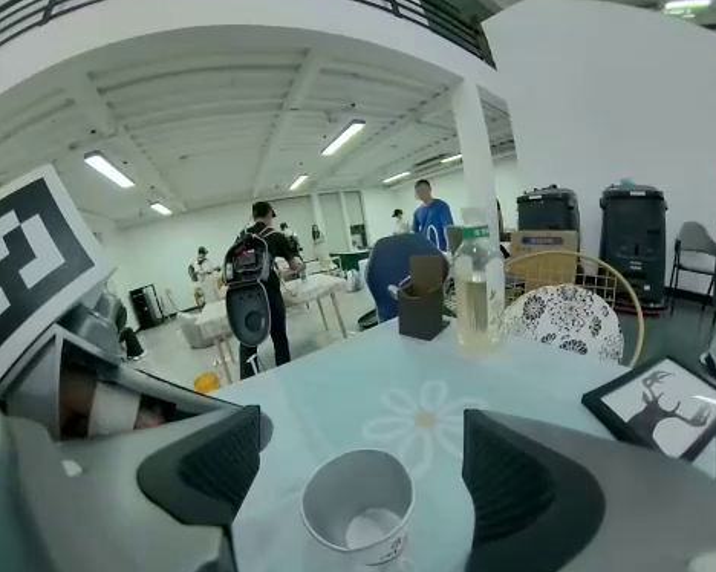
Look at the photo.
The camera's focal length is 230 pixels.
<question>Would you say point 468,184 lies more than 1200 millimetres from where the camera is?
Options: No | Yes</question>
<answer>Yes</answer>
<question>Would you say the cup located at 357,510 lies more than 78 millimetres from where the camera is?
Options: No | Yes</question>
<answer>Yes</answer>
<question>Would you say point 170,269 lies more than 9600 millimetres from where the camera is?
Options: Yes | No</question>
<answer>No</answer>
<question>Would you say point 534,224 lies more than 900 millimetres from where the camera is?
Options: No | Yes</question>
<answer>Yes</answer>
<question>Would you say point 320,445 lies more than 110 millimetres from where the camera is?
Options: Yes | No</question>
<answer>Yes</answer>
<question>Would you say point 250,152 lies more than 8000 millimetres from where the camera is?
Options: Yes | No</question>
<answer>No</answer>
